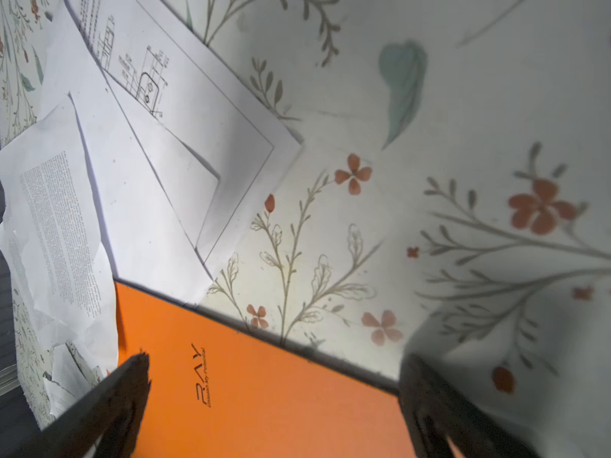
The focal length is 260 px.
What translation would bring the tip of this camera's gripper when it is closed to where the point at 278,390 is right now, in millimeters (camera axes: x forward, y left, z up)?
(39, 2, -30)

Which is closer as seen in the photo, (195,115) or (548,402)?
(548,402)

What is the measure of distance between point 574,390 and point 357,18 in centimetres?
11.7

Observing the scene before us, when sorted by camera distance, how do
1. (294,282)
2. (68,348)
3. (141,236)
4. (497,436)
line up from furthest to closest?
1. (68,348)
2. (141,236)
3. (294,282)
4. (497,436)

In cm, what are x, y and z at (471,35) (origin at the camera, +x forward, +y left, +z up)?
(7.2, -4.3, 4.7)

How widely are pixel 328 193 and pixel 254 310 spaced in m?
0.07

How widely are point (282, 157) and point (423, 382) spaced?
8.9 cm

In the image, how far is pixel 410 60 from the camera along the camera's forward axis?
0.08 meters

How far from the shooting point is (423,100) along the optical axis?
0.261 feet

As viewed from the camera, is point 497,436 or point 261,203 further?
point 261,203

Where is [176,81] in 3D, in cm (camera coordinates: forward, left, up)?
(12.2, 6.5, 7.0)

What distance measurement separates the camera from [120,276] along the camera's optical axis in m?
0.20

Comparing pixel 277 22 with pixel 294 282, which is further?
pixel 294 282

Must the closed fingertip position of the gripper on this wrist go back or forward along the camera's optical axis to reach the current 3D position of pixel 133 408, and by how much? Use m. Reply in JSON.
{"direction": "back", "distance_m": 0.017}

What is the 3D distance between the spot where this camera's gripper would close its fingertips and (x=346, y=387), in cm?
3.8

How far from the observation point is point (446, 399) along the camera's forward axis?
0.260 feet

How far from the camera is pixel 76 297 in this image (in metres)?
0.26

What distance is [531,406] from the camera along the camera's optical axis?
86 mm

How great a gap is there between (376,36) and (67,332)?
442mm

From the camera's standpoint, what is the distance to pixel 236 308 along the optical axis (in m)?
0.14

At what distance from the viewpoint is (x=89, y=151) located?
0.18 m

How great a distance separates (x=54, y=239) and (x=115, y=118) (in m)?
0.20

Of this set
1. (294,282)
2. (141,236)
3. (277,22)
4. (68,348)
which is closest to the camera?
(277,22)

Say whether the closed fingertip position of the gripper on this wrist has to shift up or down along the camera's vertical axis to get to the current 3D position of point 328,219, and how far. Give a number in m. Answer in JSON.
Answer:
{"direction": "up", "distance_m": 0.052}

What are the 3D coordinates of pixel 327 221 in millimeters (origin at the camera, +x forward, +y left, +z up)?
(102, -8, 3)

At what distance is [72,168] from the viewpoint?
19.6 centimetres

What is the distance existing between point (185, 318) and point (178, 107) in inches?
4.76
